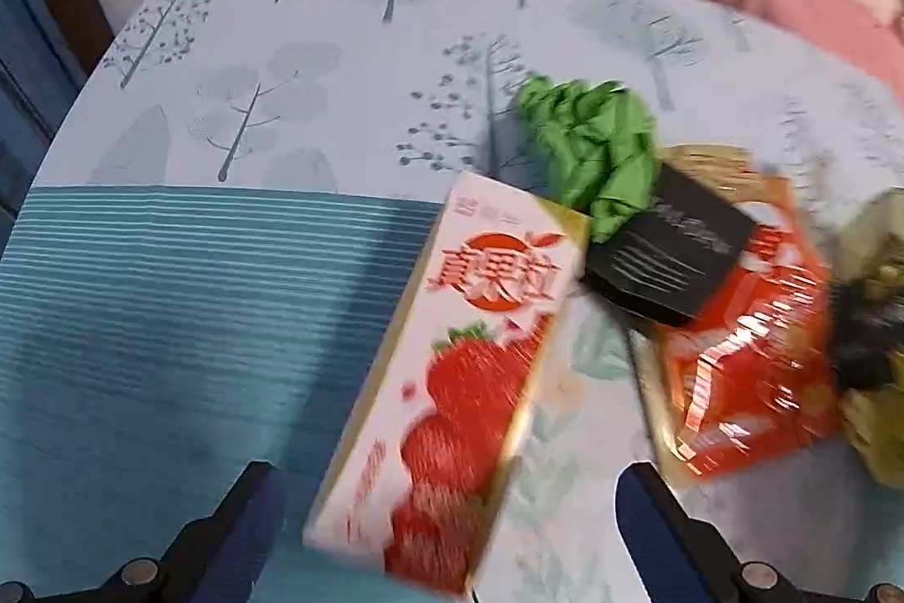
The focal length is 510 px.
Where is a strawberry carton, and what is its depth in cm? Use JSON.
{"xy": [415, 477], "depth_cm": 13.7}
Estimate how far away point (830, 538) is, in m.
0.17
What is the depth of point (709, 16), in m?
0.28
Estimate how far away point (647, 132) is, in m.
0.18
